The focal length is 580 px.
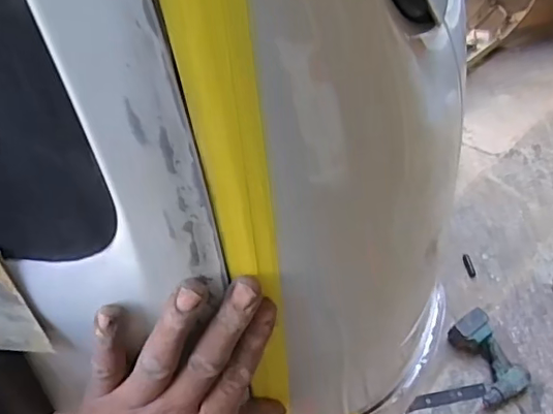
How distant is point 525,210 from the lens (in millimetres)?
1951

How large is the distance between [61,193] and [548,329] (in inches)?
66.03

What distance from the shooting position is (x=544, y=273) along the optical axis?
177.7cm

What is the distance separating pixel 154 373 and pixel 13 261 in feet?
0.313

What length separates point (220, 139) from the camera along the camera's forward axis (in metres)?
0.253

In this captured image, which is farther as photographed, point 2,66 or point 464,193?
point 464,193

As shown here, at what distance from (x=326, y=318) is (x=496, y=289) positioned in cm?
144.3

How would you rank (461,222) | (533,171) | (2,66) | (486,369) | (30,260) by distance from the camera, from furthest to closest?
1. (533,171)
2. (461,222)
3. (486,369)
4. (30,260)
5. (2,66)

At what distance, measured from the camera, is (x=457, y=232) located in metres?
1.850

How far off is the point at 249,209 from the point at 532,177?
203.9cm

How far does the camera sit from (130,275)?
1.026ft

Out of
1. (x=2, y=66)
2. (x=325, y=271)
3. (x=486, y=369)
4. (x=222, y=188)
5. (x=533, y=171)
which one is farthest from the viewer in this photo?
(x=533, y=171)

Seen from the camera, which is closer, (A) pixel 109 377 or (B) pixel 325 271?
(A) pixel 109 377

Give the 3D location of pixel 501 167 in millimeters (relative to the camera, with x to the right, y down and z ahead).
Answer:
(842, -147, 2107)

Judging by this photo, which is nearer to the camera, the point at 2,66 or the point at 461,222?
the point at 2,66

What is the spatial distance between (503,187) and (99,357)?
6.343ft

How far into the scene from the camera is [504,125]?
2.306 meters

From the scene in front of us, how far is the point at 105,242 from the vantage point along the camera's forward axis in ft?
0.977

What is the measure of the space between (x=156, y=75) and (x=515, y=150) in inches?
85.79

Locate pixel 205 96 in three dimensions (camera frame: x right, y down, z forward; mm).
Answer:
(-29, -45, 238)

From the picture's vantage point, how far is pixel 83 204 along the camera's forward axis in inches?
11.01

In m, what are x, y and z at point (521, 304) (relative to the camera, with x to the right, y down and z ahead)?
(0.742, 0.294, 1.709)

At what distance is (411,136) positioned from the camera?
371 millimetres
